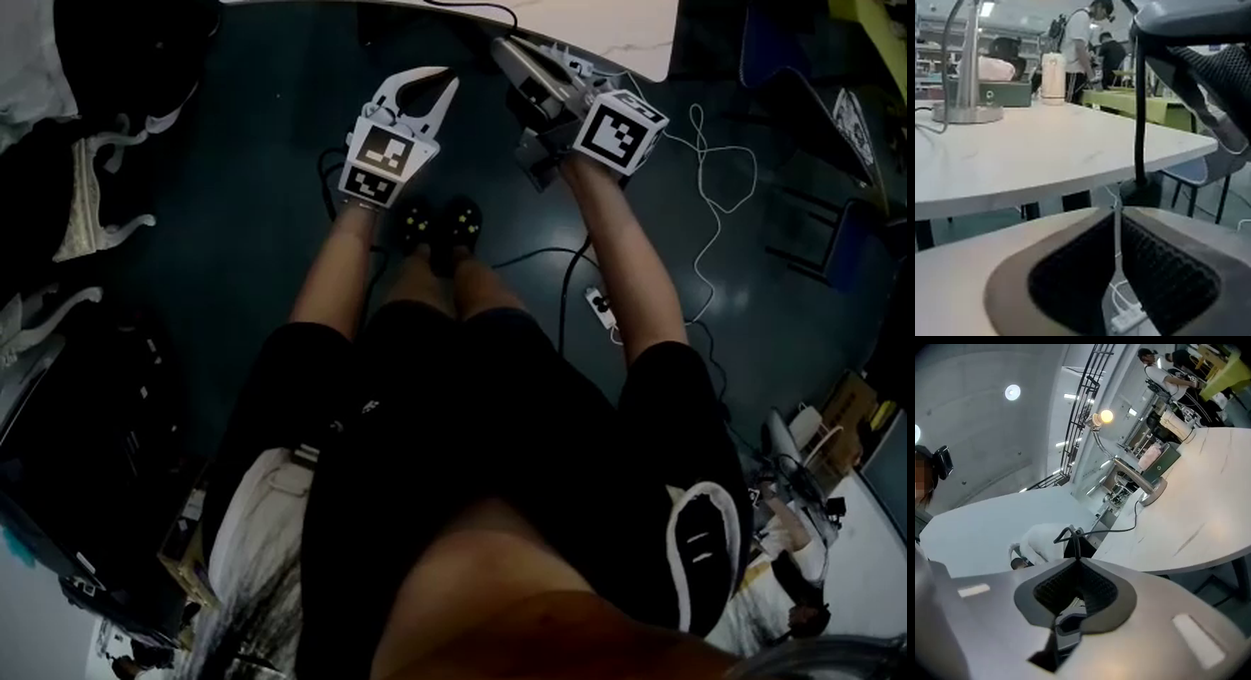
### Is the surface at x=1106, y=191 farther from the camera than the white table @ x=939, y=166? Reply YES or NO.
YES

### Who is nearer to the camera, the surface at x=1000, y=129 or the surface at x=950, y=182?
surface at x=950, y=182

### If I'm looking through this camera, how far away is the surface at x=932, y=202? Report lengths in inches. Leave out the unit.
6.5

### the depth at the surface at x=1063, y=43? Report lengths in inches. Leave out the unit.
72.0

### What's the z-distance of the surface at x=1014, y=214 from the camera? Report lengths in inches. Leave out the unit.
59.1

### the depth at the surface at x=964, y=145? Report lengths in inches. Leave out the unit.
11.6

